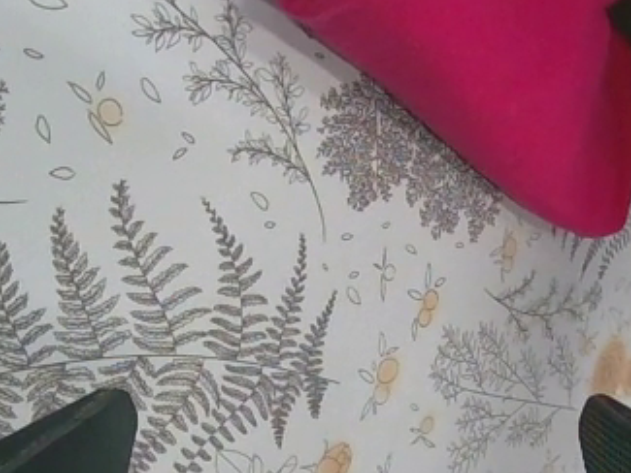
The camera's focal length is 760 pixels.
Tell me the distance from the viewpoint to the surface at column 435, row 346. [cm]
Depth: 33.0 cm.

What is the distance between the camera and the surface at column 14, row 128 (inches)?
7.8 in from the camera.

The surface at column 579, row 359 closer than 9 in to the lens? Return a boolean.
false

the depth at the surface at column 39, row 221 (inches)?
8.1 in or so.

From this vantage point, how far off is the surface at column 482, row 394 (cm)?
Roughly 36.2 cm from the viewpoint.

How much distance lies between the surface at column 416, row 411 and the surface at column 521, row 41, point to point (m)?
It comes to 0.158 m.

